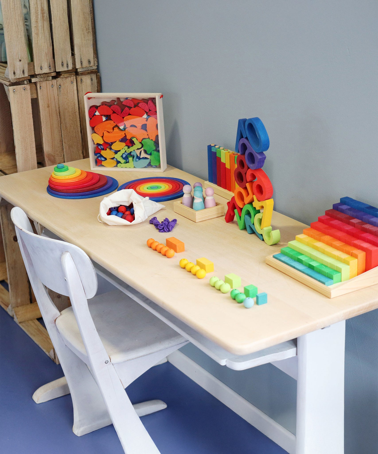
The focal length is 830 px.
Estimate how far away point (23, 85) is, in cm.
272.0
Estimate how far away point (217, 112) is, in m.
2.385
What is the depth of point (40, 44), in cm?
271.3
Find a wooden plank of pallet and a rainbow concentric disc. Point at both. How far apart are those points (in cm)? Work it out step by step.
Wooden plank of pallet: at (22, 127), depth ~ 275.5 cm
Rainbow concentric disc: at (157, 187), depth ~ 244.1 cm
Difference across the image ~ 50.7 cm
Depth difference = 275.5 - 244.1 = 31.4 cm
Distance = sqrt(difference across the image**2 + depth difference**2) = sqrt(50.7**2 + 31.4**2) = 59.6 cm
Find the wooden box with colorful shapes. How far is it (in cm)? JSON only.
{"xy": [125, 131], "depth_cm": 258.2}
